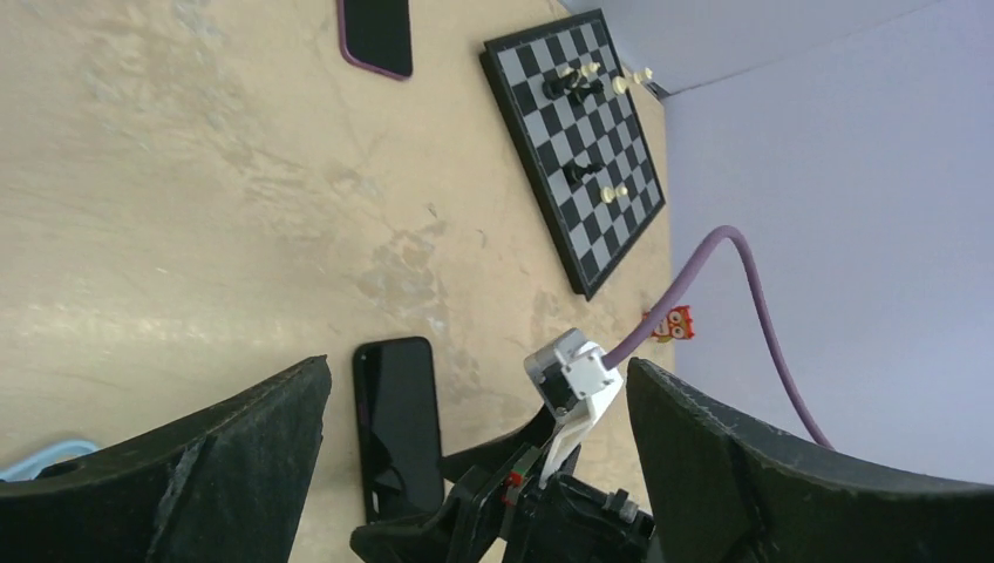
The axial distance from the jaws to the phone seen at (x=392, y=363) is 5.6 inches.
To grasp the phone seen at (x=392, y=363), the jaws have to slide left.
